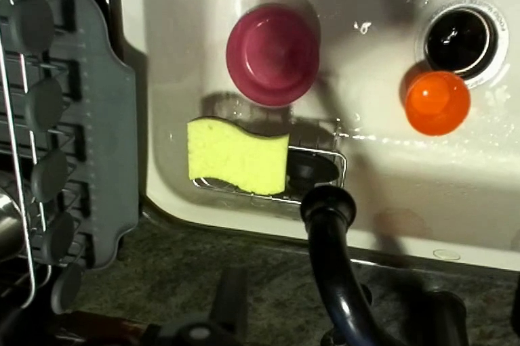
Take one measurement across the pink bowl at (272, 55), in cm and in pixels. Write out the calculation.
Real size: about 12.1 cm
Edges: (225, 54), (318, 54)
Size in pixels = 318 - 225 = 93 px
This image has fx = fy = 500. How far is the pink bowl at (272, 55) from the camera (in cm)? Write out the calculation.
Depth = focal length * real size / size in pixels = 500 * 12.1 / 93 = 65.1 cm
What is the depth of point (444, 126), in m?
0.608
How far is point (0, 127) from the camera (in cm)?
48.8
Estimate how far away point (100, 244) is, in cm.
55.4
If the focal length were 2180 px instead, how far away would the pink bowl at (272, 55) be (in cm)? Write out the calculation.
Depth = focal length * real size / size in pixels = 2180 * 12.1 / 93 = 283.6 cm
